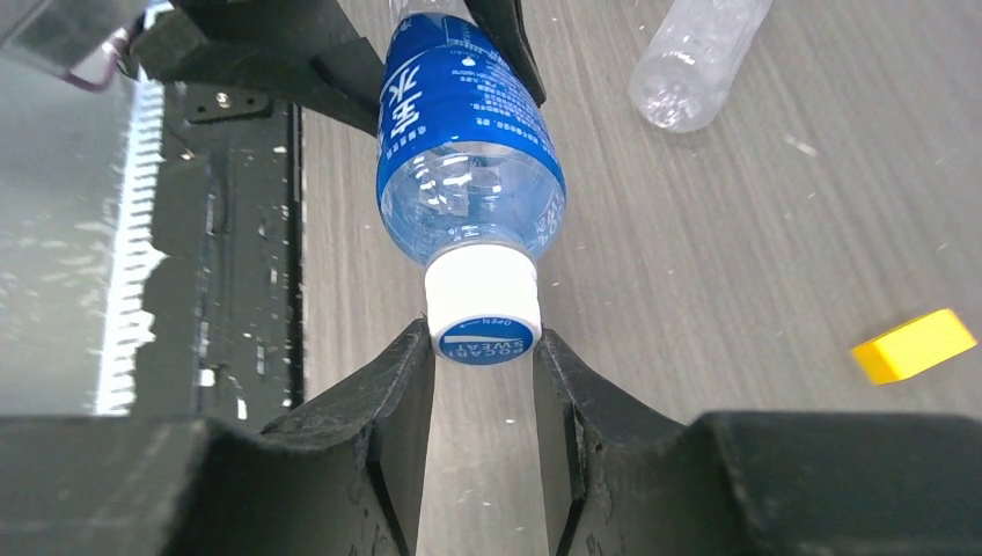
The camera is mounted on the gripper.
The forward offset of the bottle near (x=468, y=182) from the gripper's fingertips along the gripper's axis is 2.5 cm.
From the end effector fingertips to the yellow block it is 29.6 cm.
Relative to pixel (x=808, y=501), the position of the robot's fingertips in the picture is higher.
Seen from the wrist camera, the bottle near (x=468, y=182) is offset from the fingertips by 0.4 cm left.
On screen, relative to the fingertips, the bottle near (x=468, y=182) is higher.
